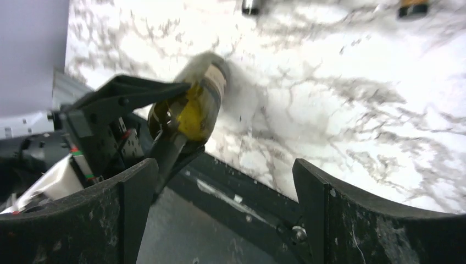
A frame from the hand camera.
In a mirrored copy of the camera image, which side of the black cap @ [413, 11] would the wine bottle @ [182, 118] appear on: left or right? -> Right
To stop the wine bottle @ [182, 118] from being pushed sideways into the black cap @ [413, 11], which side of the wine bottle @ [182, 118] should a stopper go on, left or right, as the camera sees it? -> Right
